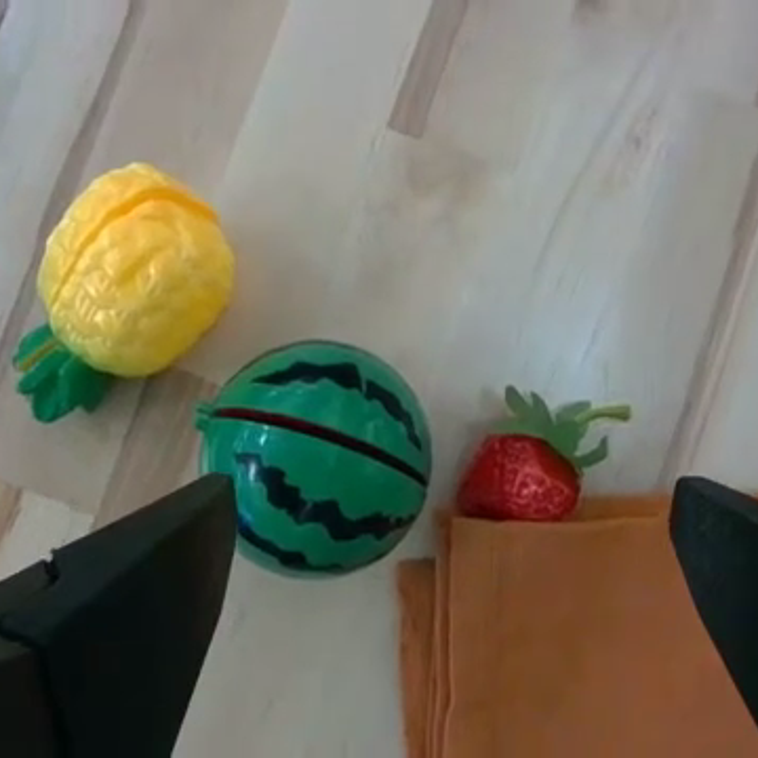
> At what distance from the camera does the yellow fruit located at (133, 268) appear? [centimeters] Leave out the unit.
17.5
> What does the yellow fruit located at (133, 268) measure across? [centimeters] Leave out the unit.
4.8
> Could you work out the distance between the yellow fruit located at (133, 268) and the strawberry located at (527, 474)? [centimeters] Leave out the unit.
11.8
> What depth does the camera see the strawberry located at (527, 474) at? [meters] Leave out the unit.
0.187
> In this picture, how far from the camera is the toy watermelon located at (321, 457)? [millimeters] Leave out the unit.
161
